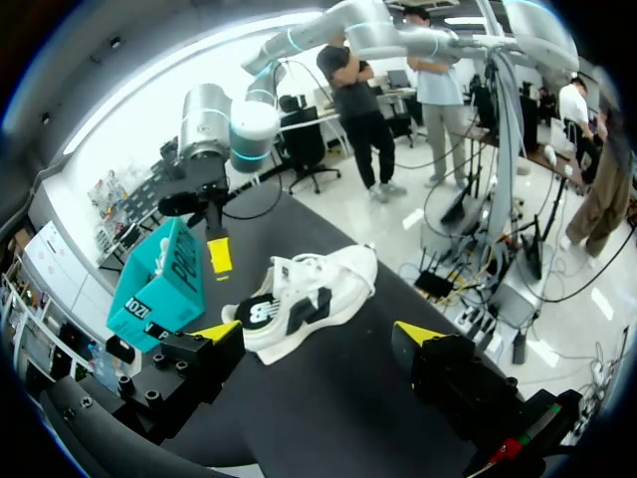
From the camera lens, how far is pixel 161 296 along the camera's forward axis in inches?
14.83

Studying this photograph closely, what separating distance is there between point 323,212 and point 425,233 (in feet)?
3.696

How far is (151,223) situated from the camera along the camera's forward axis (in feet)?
8.512

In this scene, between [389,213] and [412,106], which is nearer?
[389,213]

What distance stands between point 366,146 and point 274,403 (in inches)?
69.43

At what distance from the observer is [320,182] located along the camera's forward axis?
8.207ft

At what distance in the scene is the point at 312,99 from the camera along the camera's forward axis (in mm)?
2878

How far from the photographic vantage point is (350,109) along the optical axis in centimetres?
132.3

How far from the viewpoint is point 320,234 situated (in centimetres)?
54.1

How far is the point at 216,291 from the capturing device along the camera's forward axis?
0.506 m

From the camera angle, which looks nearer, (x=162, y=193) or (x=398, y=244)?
(x=162, y=193)

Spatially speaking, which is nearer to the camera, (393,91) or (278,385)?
(278,385)

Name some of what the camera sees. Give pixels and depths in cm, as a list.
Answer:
- shoe [299,304]: 30.0 cm

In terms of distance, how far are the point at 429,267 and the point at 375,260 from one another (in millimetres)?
863

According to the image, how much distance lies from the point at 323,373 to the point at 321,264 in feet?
0.587

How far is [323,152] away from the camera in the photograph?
2203mm

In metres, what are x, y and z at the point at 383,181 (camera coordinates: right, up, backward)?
(0.640, 0.618, -1.947)

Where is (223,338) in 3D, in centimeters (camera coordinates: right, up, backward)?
(-4.2, -4.2, -8.0)
